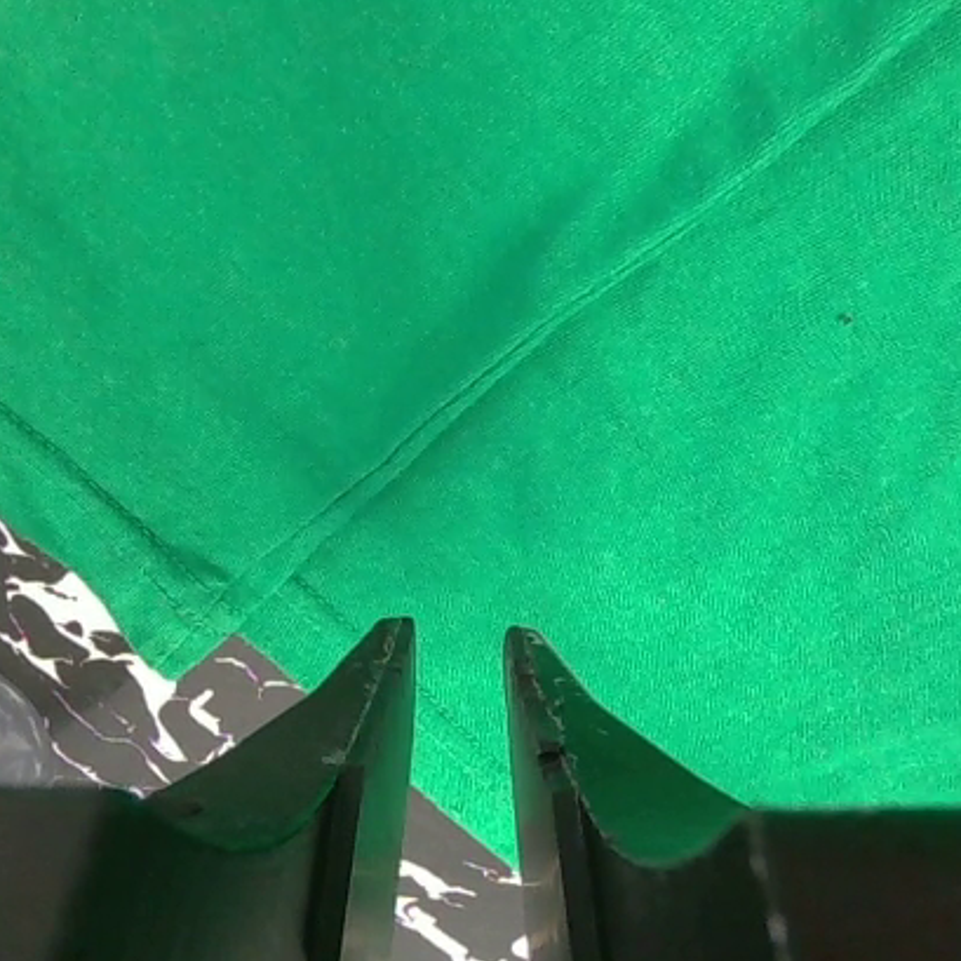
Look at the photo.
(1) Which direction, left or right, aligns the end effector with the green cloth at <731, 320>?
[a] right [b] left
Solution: a
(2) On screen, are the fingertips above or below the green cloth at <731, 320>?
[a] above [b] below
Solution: b
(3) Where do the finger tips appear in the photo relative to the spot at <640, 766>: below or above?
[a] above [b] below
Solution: a
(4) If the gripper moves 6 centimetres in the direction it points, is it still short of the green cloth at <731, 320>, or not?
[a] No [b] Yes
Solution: a
